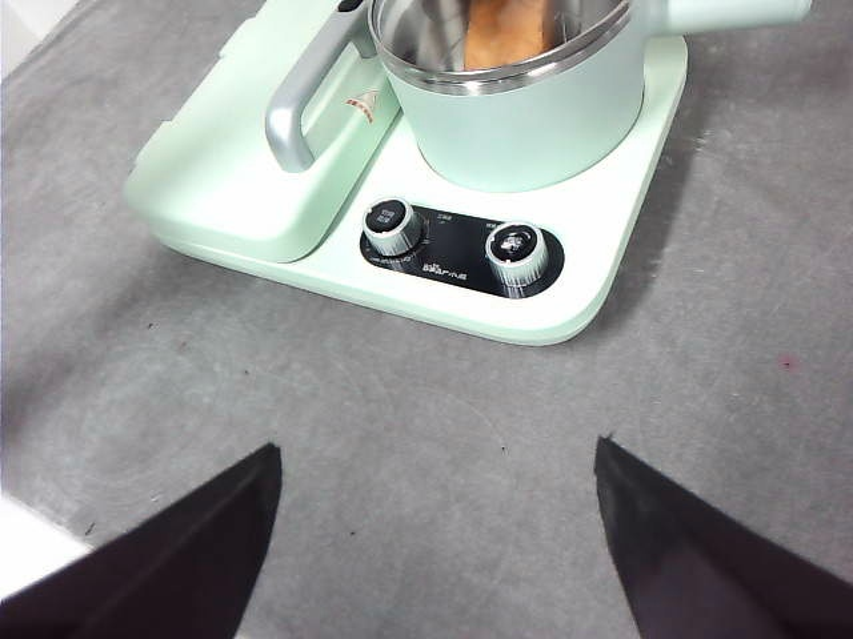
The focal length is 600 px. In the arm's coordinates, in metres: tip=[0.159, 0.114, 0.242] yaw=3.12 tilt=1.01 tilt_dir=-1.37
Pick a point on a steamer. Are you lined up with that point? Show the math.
Steamer: at (513, 127)
Where the gripper would land if lowered vertically: (588, 620)
Gap right in the image ≈ 0.007 m (measured in the arm's xy plane; from this camera angle, the point appears left of the landing spot)
Gap up in the image ≈ 0.229 m
Image right, in the arm's axes = (cos(yaw), sin(yaw)) = (cos(3.12), sin(3.12)) = (-1.000, 0.022)
Image up, in the arm's axes = (-sin(yaw), cos(yaw)) = (-0.022, -1.000)
Move = gap right × image right + gap up × image up = 0.007 × (-1.000, 0.022) + 0.229 × (-0.022, -1.000) = (-0.012, -0.229) m
Goal = tip + move = (0.159, 0.114) + (-0.012, -0.229) = (0.147, -0.115) m
Distance to move = √((-0.012)² + (-0.229)²) = 0.229 m
Lined up (within 0.02 m)? 0.229 ≥ 0.02, so no
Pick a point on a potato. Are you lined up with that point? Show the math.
Potato: at (507, 29)
Where the gripper would land if lowered vertically: (588, 620)
Gap right in the image ≈ 0.013 m (measured in the arm's xy plane; from this camera angle, the point appears left of the landing spot)
Gap up in the image ≈ 0.275 m
Image right, in the arm's axes = (cos(yaw), sin(yaw)) = (cos(3.12), sin(3.12)) = (-1.000, 0.022)
Image up, in the arm's axes = (-sin(yaw), cos(yaw)) = (-0.022, -1.000)
Move = gap right × image right + gap up × image up = 0.013 × (-1.000, 0.022) + 0.275 × (-0.022, -1.000) = (-0.019, -0.275) m
Goal = tip + move = (0.159, 0.114) + (-0.019, -0.275) = (0.140, -0.161) m
Distance to move = √((-0.019)² + (-0.275)²) = 0.276 m
Lined up (within 0.02 m)? 0.276 ≥ 0.02, so no
